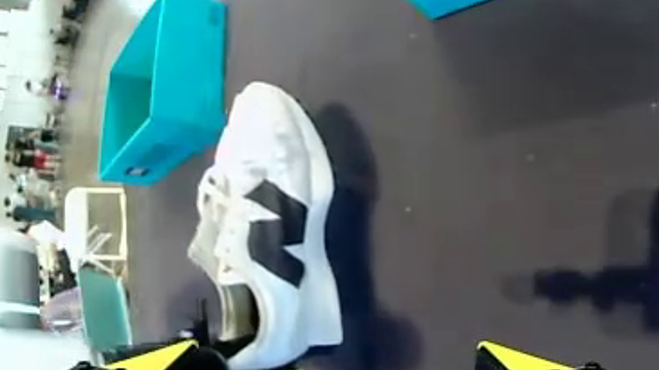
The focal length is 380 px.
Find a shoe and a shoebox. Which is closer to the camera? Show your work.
Shoe: pixel (268, 186), depth ≈ 34.2 cm
Shoebox: pixel (163, 114), depth ≈ 54.2 cm
Compare the depths: 34.2 < 54.2
Answer: shoe
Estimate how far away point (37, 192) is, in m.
5.963
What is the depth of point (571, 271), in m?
0.271
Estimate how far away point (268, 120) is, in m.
0.349
